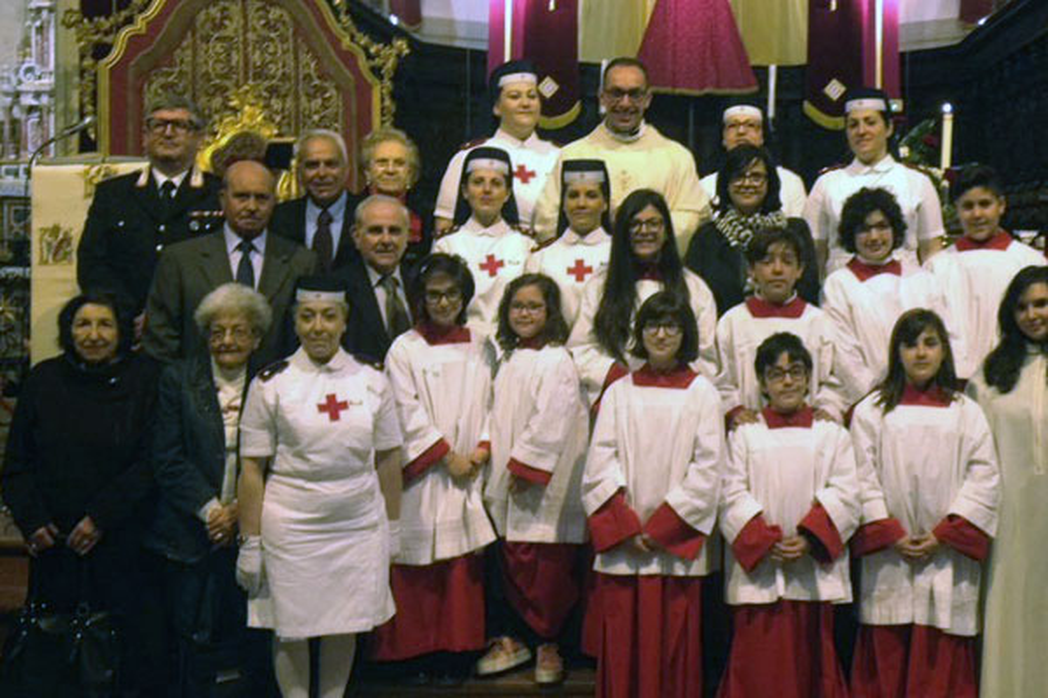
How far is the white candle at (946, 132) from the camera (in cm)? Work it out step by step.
Endpoints: (947, 102), (945, 169)
True span ≈ 31.9 cm
Span in the image = √((947 − 945)² + (169 − 102)²) = 67 px
Focal length ≈ 1400 px
Distance from the camera = focal length × true span / span in the image = 1400 × 31.9 / 67 = 666.6 cm
